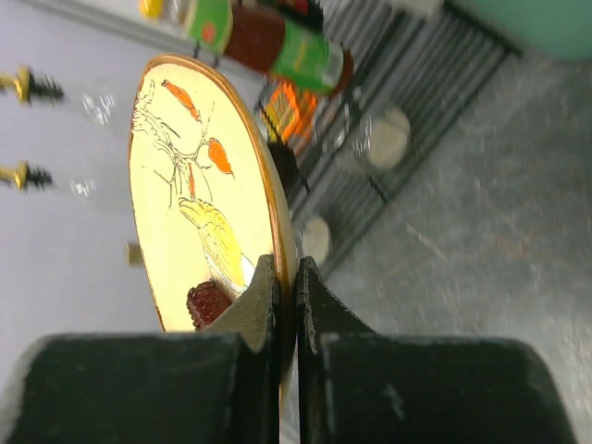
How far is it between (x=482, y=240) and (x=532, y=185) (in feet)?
0.237

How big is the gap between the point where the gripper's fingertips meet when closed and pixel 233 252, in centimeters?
3.8

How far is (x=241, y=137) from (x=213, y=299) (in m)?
0.091

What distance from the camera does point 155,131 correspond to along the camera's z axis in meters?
0.220

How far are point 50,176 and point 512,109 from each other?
1.739 ft

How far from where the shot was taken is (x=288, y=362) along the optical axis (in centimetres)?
11.0

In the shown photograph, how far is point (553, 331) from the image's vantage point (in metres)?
0.323

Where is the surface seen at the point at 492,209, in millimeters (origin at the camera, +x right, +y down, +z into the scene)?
(206, -14, 374)

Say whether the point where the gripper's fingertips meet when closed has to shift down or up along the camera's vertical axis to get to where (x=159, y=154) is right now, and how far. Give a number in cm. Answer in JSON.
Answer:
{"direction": "up", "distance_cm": 6.1}

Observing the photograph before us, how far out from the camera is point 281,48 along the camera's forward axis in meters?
0.305

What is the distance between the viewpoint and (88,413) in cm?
3.0

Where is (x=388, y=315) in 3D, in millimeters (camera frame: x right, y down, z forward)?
(124, 122, 473)

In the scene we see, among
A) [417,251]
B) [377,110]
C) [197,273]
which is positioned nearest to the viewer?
[197,273]

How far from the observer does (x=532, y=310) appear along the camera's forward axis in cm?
33.8

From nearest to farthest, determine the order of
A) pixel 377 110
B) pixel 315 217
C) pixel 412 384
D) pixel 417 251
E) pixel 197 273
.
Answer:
pixel 412 384 < pixel 197 273 < pixel 417 251 < pixel 377 110 < pixel 315 217

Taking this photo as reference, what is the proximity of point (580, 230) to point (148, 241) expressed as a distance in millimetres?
361

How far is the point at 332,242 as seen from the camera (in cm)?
56.9

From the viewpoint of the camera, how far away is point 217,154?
0.558ft

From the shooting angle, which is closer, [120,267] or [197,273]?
[197,273]

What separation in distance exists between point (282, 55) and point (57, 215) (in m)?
0.499

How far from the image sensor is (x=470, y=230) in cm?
39.2

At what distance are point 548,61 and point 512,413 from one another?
418mm

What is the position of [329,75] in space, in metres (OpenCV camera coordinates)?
(0.033, -0.138, 0.337)

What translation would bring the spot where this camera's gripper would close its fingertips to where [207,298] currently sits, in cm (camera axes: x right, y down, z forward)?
(-4.4, 2.2, 4.4)

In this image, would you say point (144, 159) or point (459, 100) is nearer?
point (144, 159)

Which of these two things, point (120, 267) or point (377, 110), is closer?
point (377, 110)

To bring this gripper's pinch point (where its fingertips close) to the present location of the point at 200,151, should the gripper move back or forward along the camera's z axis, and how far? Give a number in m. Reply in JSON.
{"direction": "forward", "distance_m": 0.036}
